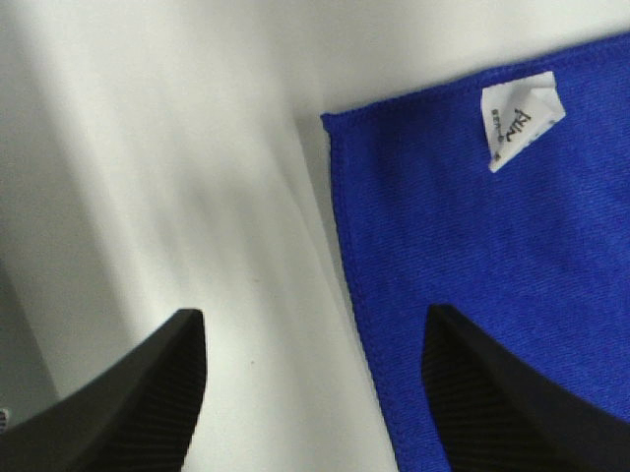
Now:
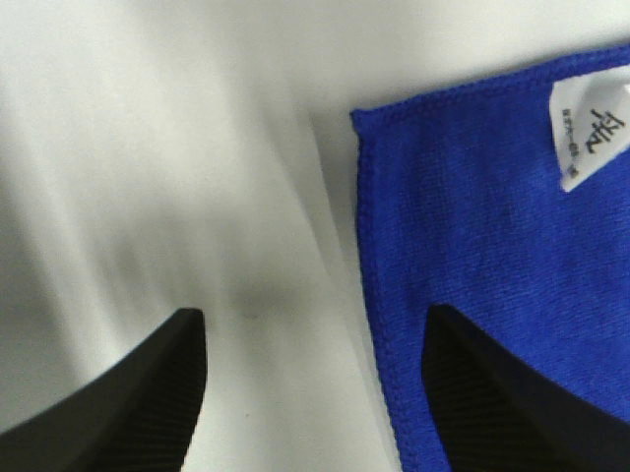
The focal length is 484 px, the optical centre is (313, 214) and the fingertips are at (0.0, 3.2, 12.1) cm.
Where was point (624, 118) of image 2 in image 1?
[530, 113]
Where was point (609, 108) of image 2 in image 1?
[521, 107]
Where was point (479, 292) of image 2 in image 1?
[434, 256]
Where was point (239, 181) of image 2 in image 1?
[245, 170]
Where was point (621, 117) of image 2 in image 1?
[528, 113]
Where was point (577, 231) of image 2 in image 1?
[511, 206]
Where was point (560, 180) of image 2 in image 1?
[489, 164]
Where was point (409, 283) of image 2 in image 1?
[377, 251]
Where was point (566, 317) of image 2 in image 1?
[507, 276]
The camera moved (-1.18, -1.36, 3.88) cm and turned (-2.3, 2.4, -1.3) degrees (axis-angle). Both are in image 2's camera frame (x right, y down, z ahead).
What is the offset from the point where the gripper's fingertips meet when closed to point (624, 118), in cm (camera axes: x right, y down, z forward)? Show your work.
In image 1: (530, 113)
Lens distortion: small
Without the rotation = (530, 113) rotated by (2.3, -2.4, 1.3) degrees = (510, 99)
Disparity in x = 510 − 624 = -114 px
Pixels from centre = 510 − 313 = 197 px
Depth = (focal length × move right − pixels from centre × move ahead) ÷ disparity = (484 × (-1.18) − 197 × 3.88) ÷ (-114) = (-571.12 − 764.36) ÷ (-114) = -1335.48 ÷ (-114) = 11.7 cm
Right of the camera = (x − centre x) × depth ÷ focal length = (624 − 313) × 11.7 ÷ 484 = 7.5 cm
Down from the camera = (y − centre y) × depth ÷ focal length = (118 − 214) × 11.7 ÷ 484 = -2.3 cm
From the fingertips = (right, down, depth) − fingertips = (7.5, -2.3, 11.7) − (0.0, 3.2, 12.1) = (7.5, -5.5, -0.4) cm
Is that point where the fingertips would close? no
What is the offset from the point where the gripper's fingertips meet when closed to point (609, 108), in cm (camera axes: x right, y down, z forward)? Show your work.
In image 1: (521, 107)
Lens distortion: small
Without the rotation = (521, 107) rotated by (2.3, -2.4, 1.3) degrees = (502, 93)
Disparity in x = 502 − 609 = -107 px
Pixels from centre = 502 − 313 = 189 px
Depth = (focal length × move right − pixels from centre × move ahead) ÷ disparity = (484 × (-1.18) − 189 × 3.88) ÷ (-107) = (-571.12 − 733.32) ÷ (-107) = -1304.44 ÷ (-107) = 12.2 cm
Right of the camera = (x − centre x) × depth ÷ focal length = (609 − 313) × 12.2 ÷ 484 = 7.5 cm
Down from the camera = (y − centre y) × depth ÷ focal length = (108 − 214) × 12.2 ÷ 484 = -2.7 cm
From the fingertips = (right, down, depth) − fingertips = (7.5, -2.7, 12.2) − (0.0, 3.2, 12.1) = (7.5, -5.9, 0.1) cm
Is that point where the fingertips would close? no
